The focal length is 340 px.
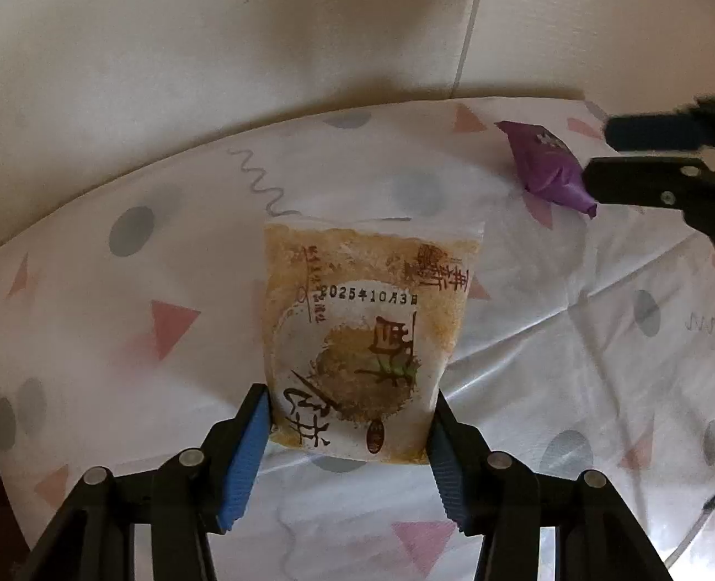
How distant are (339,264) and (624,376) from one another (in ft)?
0.577

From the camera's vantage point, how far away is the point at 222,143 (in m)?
0.213

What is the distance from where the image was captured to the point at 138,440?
12.9 cm

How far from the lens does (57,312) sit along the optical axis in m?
0.152

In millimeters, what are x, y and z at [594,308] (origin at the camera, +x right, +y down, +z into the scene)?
(139, 9, 164)

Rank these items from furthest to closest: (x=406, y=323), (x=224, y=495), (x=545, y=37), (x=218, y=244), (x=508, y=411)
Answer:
(x=545, y=37), (x=218, y=244), (x=508, y=411), (x=406, y=323), (x=224, y=495)

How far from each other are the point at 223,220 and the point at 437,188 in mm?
127

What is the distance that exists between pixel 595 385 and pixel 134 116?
1.107 feet

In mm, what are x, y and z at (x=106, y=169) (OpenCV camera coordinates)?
(-195, -97, 202)

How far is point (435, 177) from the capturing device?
199mm

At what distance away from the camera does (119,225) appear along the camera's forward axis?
0.592 ft

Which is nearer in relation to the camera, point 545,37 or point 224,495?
point 224,495

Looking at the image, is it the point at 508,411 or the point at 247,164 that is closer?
the point at 508,411

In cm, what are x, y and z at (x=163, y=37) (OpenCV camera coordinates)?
(-11.9, -16.1, 14.4)

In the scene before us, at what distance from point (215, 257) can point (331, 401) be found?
4.34 inches

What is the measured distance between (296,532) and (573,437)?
0.140 meters

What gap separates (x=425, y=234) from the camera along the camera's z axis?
91mm

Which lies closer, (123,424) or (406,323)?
(406,323)

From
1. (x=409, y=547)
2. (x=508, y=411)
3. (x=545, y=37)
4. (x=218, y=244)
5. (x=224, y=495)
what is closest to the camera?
(x=224, y=495)

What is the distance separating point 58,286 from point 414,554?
0.255 m

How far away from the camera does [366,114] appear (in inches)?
8.89

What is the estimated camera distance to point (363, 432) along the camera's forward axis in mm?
106

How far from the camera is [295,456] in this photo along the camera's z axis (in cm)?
13.1
